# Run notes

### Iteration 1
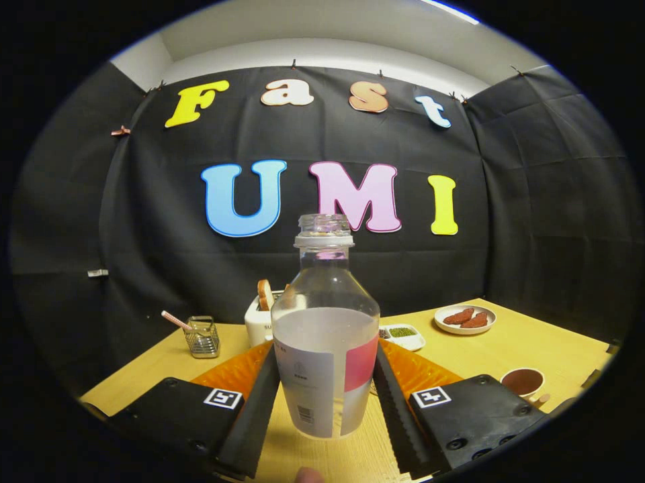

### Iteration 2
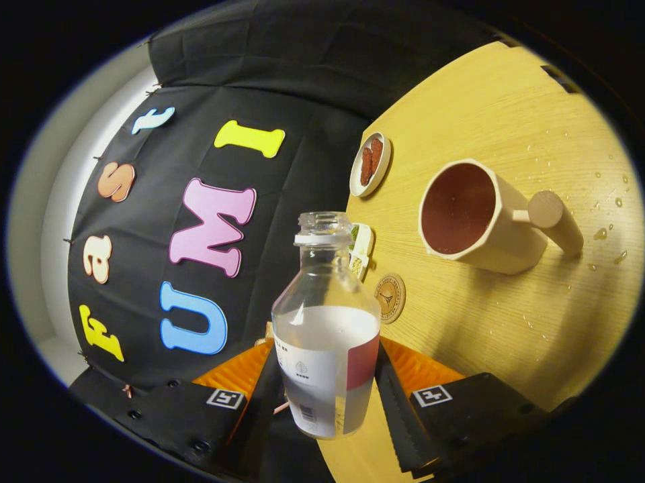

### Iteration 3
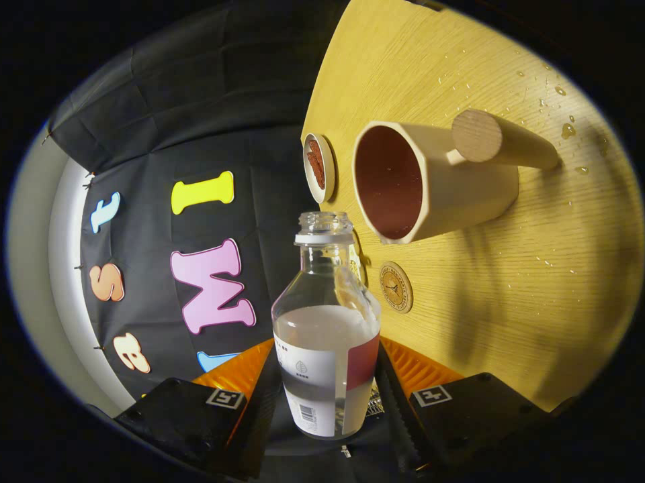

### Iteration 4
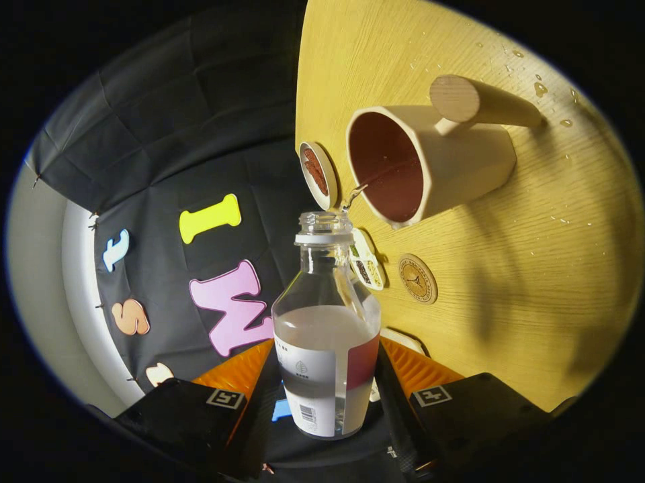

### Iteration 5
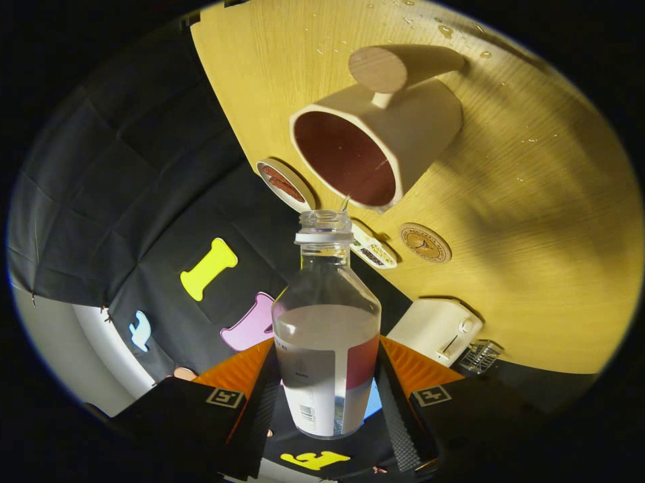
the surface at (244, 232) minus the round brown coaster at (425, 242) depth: 20.2 inches.
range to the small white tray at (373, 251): 17.5 inches.
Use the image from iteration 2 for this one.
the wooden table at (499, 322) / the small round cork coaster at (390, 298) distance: 8.0 inches.
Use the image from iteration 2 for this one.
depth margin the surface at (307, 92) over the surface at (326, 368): 27.8 inches.
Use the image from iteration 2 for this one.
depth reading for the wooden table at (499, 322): 5.7 inches.
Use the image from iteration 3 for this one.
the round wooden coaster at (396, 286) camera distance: 12.7 inches.
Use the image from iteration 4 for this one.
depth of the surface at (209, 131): 29.6 inches.
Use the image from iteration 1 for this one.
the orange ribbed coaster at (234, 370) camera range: 3.6 inches.
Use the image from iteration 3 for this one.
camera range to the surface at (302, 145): 34.2 inches.
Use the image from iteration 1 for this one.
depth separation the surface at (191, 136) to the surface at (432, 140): 7.5 inches.
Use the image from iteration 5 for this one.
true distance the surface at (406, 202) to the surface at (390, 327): 22.5 inches.
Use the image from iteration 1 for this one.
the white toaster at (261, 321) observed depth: 14.1 inches.
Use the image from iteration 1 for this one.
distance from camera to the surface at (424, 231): 32.5 inches.
